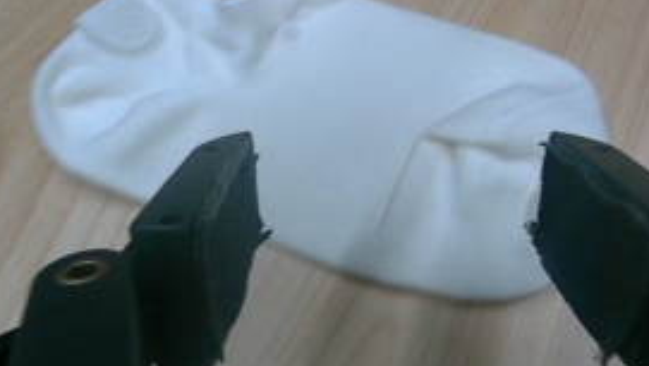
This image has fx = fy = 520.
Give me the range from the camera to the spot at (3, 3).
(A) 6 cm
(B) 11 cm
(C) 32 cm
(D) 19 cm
(D)
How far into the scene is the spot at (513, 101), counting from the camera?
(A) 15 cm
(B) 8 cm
(A)
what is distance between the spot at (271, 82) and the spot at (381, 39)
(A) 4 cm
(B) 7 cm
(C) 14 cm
(A)
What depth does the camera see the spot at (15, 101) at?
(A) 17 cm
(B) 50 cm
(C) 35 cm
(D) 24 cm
(A)
